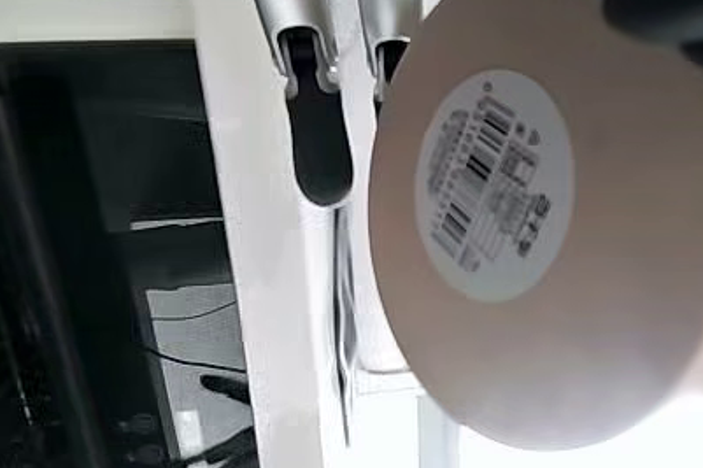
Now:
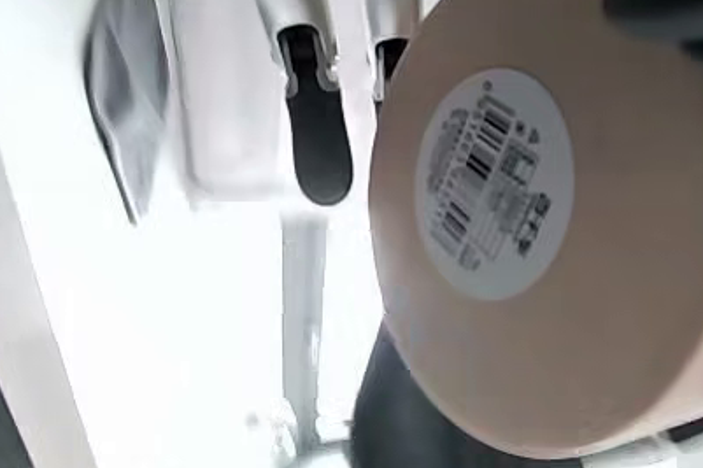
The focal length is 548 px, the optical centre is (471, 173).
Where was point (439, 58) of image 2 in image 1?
on the gripper
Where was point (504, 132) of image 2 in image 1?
moved
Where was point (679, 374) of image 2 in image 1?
moved
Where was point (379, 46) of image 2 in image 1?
on the gripper
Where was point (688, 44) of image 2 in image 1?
on the gripper
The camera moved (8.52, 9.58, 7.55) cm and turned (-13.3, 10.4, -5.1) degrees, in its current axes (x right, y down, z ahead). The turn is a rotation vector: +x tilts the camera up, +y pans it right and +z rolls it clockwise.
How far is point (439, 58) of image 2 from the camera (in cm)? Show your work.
In image 1: it moves with the camera, so can't triangulate
Depth by eye ≈ 10.4 cm
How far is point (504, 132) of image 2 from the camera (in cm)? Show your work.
In image 1: it moved, so can't triangulate
Depth by eye ≈ 9.1 cm
